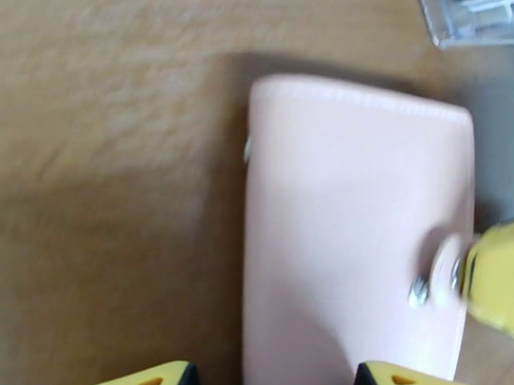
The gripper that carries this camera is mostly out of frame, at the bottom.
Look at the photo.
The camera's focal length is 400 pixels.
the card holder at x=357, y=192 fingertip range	2 in.
